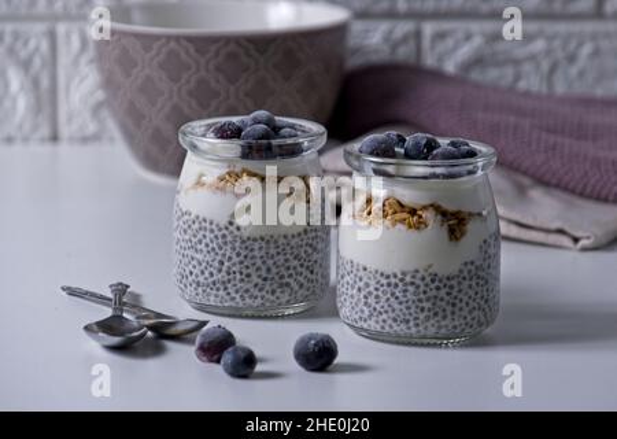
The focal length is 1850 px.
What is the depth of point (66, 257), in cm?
92.1
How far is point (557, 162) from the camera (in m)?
1.013
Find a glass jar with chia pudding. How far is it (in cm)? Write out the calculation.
Pixel: (420, 242)
Opposite edges: (417, 343), (422, 135)
Apparent size = √((422 − 417)² + (343 − 135)²) = 208 px
Physical size ≈ 8.7 cm
Depth = focal length × physical size / apparent size = 1850 × 8.7 / 208 = 77.4 cm
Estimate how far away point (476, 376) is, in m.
0.754
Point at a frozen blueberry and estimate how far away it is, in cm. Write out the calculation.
Pixel: (316, 351)
Opposite edges: (294, 353), (337, 349)
Apparent size = √((337 − 294)² + (353 − 349)²) = 43 px
Physical size ≈ 1.8 cm
Depth = focal length × physical size / apparent size = 1850 × 1.8 / 43 = 77.4 cm
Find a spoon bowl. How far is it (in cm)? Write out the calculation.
Pixel: (170, 324)
Opposite edges: (135, 318), (204, 325)
Apparent size = √((204 − 135)² + (325 − 318)²) = 69 px
Physical size ≈ 3.0 cm
Depth = focal length × physical size / apparent size = 1850 × 3.0 / 69 = 80.4 cm
